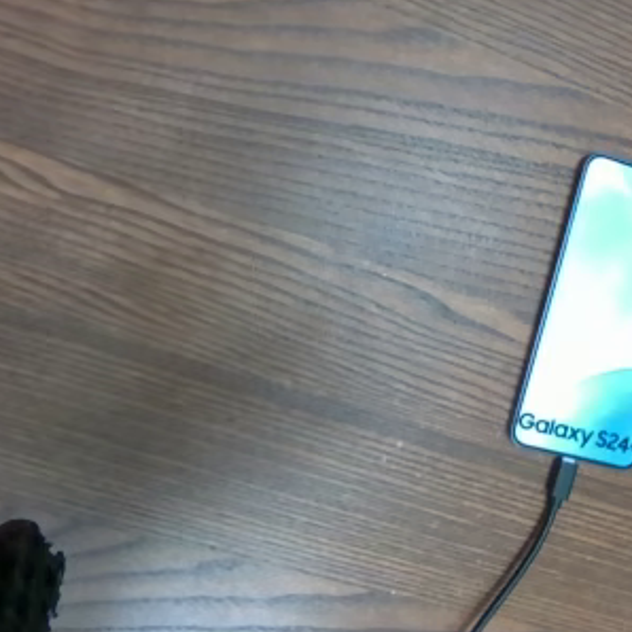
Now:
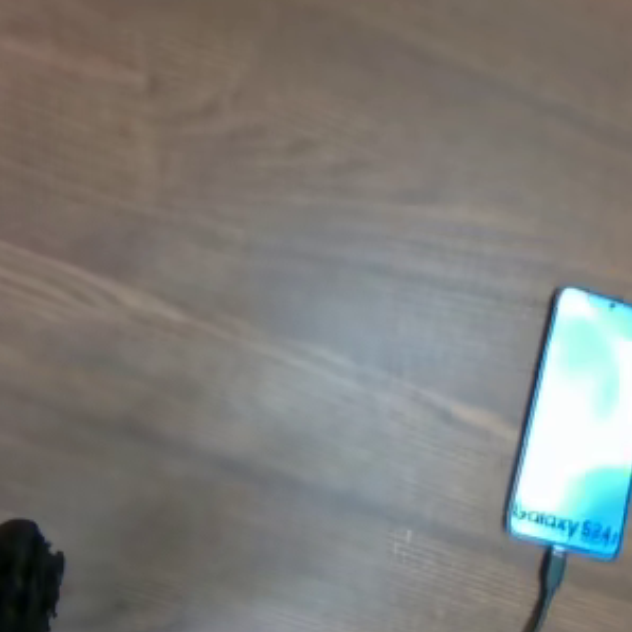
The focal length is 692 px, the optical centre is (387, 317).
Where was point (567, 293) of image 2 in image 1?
[596, 164]
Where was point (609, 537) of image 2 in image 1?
[627, 448]
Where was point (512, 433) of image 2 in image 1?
[522, 330]
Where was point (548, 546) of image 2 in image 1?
[556, 456]
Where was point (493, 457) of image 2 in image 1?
[498, 357]
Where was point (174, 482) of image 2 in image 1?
[127, 391]
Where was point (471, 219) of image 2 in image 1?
[481, 67]
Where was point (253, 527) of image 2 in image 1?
[221, 438]
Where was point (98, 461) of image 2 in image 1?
[37, 369]
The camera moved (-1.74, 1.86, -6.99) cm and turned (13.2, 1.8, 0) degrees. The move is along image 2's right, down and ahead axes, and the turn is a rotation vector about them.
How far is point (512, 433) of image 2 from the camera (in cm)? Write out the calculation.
Match in image 1: (522, 330)
Lens distortion: small
Corrected for the turn = (522, 330) rotated by (-13.2, -1.8, 0) degrees = (503, 493)
Shift in y = 493 - 433 = 60 px
Pixels from centre = 493 - 317 = 176 px
Depth = (focal length * move down - pixels from centre * move ahead) / shift = (692 * 1.86 - 176 * (-6.99)) / 60 = (1287.12 - (-1230.24)) / 60 = 2517.36 / 60 = 42.0 cm
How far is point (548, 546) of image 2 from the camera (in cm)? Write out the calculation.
Match in image 1: (556, 456)
Lens distortion: small
Corrected for the turn = (556, 456) rotated by (-13.2, -1.8, 0) degrees = (545, 631)
Shift in y = 631 - 546 = 85 px
Pixels from centre = 631 - 317 = 314 px
Depth = (focal length * move down - pixels from centre * move ahead) / shift = (692 * 1.86 - 314 * (-6.99)) / 85 = (1287.12 - (-2194.86)) / 85 = 3481.98 / 85 = 41.0 cm
